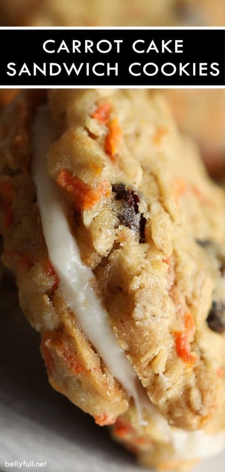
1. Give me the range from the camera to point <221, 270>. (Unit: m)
about 0.155 m
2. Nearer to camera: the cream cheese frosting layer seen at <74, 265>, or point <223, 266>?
the cream cheese frosting layer seen at <74, 265>
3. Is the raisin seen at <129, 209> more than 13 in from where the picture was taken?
no
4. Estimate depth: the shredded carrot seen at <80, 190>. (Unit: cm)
about 12.9 cm
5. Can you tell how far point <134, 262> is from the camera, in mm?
about 128 mm
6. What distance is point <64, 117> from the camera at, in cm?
about 14.3 cm
